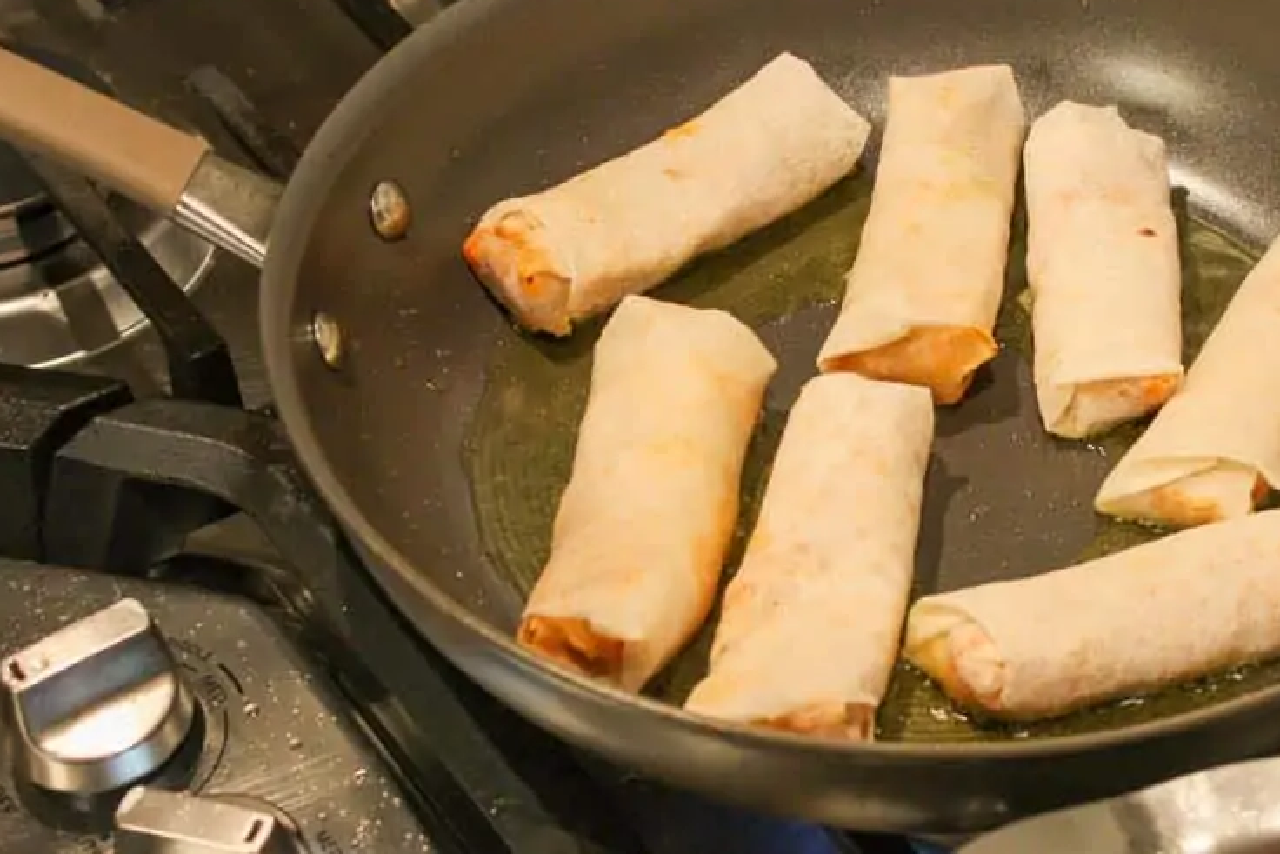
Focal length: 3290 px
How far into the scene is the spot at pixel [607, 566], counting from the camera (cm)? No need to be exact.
around 74 cm

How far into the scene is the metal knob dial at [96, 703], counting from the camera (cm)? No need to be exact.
around 69 cm

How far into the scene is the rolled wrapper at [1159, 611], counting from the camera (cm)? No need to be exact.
around 73 cm

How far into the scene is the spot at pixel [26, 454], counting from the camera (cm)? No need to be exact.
around 76 cm

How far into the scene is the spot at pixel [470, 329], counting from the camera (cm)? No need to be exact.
around 83 cm

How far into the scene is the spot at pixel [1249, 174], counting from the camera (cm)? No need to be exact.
around 87 cm

